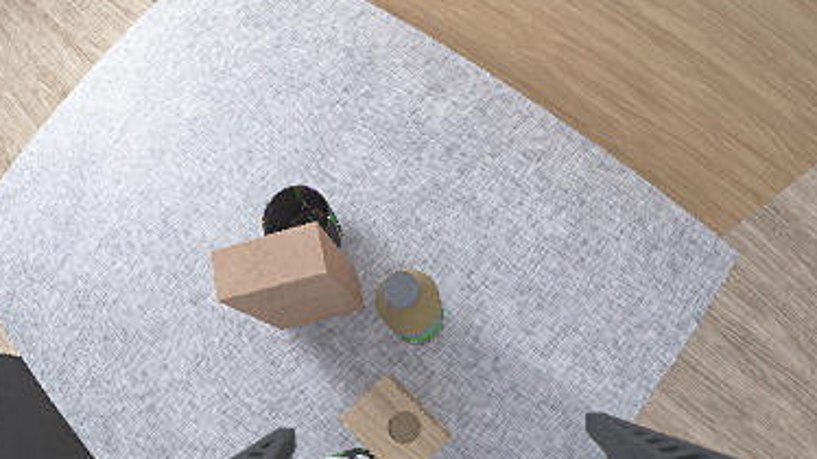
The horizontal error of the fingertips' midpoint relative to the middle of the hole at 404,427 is 2.1 inches.
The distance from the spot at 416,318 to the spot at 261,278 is 5.3 inches.
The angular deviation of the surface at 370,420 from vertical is 90°.
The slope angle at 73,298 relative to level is 0°.
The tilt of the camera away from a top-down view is 19°.
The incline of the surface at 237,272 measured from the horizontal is 0°.
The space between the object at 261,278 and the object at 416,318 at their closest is 1.2 inches.
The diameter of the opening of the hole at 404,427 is 1.2 inches.
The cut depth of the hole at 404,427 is 0.7 inches.
